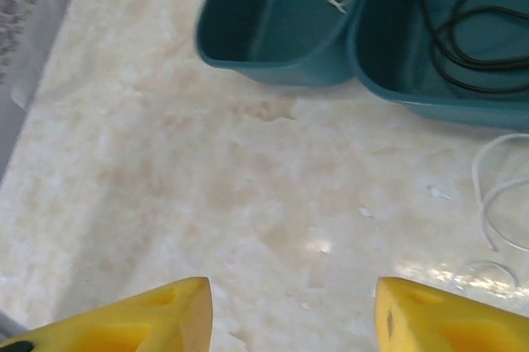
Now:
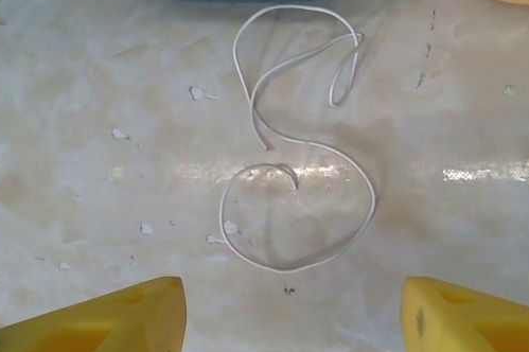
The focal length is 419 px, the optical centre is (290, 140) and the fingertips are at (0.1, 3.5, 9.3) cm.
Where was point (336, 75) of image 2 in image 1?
out of view
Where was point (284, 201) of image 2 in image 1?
[503, 299]
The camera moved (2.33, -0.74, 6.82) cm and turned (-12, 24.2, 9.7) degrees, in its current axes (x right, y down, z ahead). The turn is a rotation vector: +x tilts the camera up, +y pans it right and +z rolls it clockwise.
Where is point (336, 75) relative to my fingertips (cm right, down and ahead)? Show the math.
Match in image 1: out of view, so can't triangulate
Depth by eye: about 20.9 cm
Right of the camera = (x - centre x) * depth / focal length = (336 - 290) * 20.9 / 419 = 2.3 cm
Down from the camera = (y - centre y) * depth / focal length = (75 - 140) * 20.9 / 419 = -3.2 cm
From the fingertips = (right, down, depth) - fingertips = (2.3, -3.2, 20.9) - (0.1, 3.5, 9.3) = (2.2, -6.7, 11.6) cm
If I closed now, would that point be between the fingertips? no
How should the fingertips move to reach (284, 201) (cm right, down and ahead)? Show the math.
Match in image 1: (503, 299)
Lens distortion: small, but the parallax is too slight for a reliable depth
Depth by eye: about 21.0 cm
Right of the camera = (x - centre x) * depth / focal length = (284 - 290) * 21.0 / 419 = -0.3 cm
Down from the camera = (y - centre y) * depth / focal length = (201 - 140) * 21.0 / 419 = 3.1 cm
From the fingertips = (right, down, depth) - fingertips = (-0.3, 3.1, 21.0) - (0.1, 3.5, 9.3) = (-0.4, -0.4, 11.7) cm
If I closed now, would that point be between the fingertips? no
